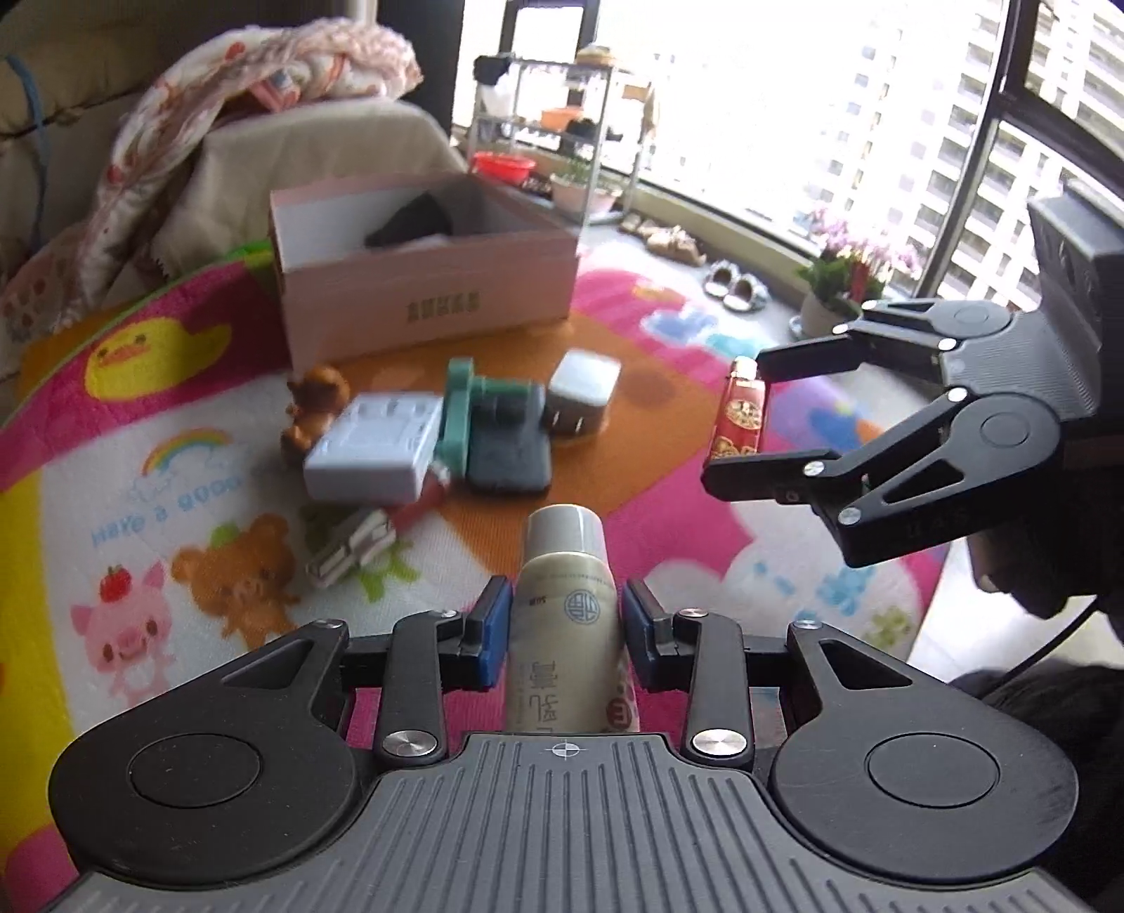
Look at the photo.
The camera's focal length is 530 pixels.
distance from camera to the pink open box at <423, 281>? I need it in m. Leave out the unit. 0.295
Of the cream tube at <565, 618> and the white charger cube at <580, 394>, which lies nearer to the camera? cream tube
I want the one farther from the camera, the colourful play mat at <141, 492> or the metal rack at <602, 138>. metal rack
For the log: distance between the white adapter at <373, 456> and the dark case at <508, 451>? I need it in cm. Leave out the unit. 7.6
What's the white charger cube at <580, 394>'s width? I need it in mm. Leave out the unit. 34
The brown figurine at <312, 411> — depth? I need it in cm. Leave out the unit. 23.1
